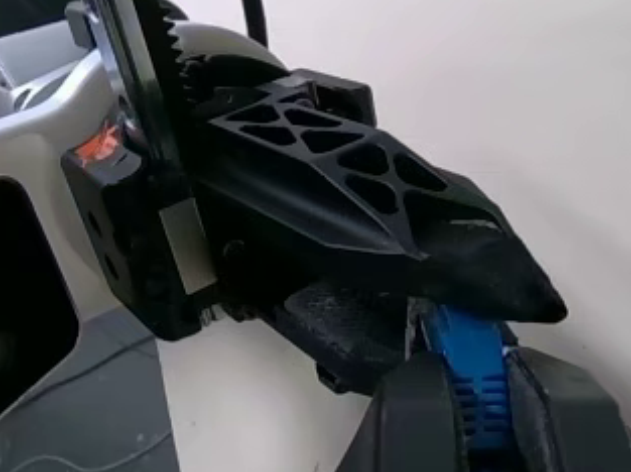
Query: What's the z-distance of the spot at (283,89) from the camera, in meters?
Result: roughly 0.161 meters
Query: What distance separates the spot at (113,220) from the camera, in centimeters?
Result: roughly 14.9 centimeters
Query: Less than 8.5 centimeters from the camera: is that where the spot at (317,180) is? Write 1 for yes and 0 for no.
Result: 0
